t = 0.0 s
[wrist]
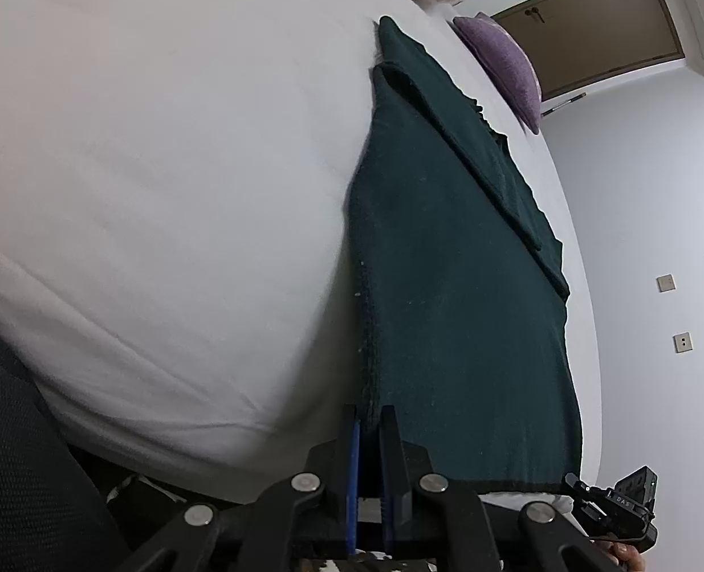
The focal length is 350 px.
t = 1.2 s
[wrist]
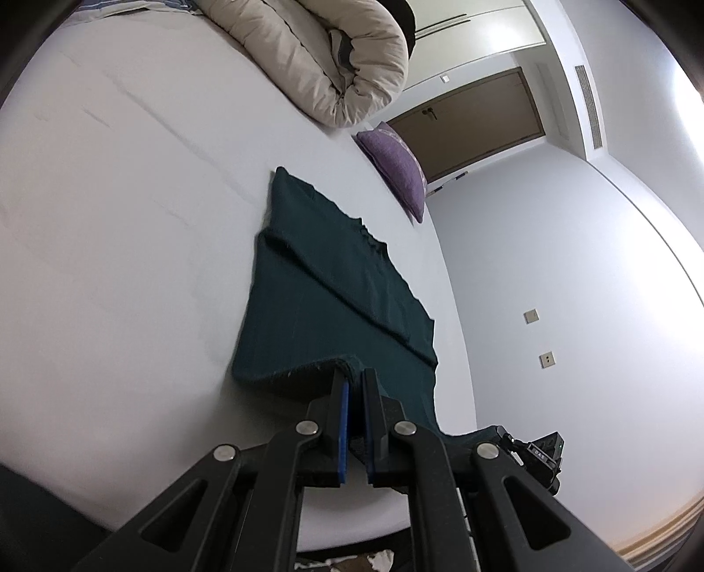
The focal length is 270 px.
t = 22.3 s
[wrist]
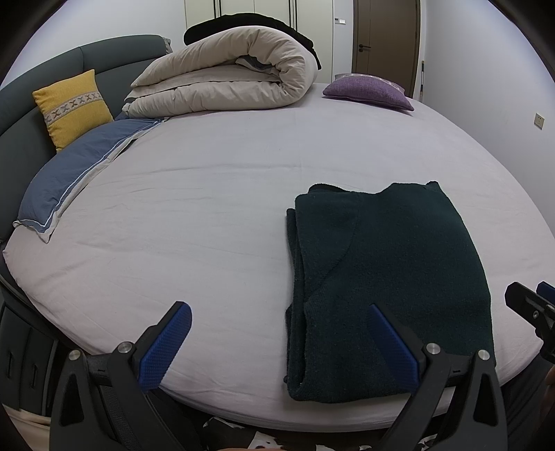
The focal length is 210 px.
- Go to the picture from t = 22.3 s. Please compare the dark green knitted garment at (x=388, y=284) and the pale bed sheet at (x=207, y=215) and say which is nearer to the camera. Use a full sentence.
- Between the pale bed sheet at (x=207, y=215) and the dark green knitted garment at (x=388, y=284), the nearer to the camera turns out to be the dark green knitted garment.
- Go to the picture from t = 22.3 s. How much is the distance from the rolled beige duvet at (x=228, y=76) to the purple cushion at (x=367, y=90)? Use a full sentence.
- distance from the rolled beige duvet at (x=228, y=76) to the purple cushion at (x=367, y=90) is roughly 61.1 centimetres
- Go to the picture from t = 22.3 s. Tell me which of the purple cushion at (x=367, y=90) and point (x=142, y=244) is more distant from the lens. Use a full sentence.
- Comparing point (x=142, y=244) and the purple cushion at (x=367, y=90), the more distant object is the purple cushion at (x=367, y=90).
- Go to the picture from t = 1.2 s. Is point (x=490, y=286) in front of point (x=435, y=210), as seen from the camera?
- yes
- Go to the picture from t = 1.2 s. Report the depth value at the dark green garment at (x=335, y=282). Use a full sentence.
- The distance between the lens and the dark green garment at (x=335, y=282) is 39.2 centimetres.
